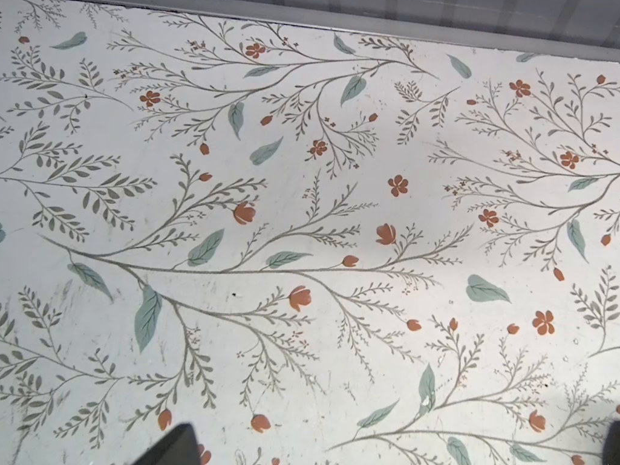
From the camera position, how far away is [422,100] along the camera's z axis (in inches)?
13.29

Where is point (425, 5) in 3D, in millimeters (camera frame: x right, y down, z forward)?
(113, -209, 377)

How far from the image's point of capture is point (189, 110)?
35.9cm

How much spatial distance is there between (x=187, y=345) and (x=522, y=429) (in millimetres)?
223

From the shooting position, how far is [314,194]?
1.049ft

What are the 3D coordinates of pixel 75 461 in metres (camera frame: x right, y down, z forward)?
(-0.130, 0.123, 0.279)

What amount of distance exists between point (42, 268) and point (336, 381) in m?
0.213

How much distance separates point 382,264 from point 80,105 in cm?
27.2

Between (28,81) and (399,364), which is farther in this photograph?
(28,81)

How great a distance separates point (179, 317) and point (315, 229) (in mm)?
105

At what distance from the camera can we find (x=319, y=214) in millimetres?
313

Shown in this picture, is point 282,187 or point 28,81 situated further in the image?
point 28,81

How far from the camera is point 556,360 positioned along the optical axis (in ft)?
0.830

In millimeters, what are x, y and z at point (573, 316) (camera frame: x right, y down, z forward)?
(187, 57, 261)

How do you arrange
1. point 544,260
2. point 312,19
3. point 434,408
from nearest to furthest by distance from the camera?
point 434,408 → point 544,260 → point 312,19

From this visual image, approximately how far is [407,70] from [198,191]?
0.200 m

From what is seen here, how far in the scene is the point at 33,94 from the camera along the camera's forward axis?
14.99 inches

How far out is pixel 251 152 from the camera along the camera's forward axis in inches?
13.34

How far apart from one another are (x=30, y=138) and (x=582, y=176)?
43.6cm

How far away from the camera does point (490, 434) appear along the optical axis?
246 millimetres

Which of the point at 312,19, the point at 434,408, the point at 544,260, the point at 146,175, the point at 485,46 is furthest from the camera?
the point at 312,19

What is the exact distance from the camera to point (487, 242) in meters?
0.288
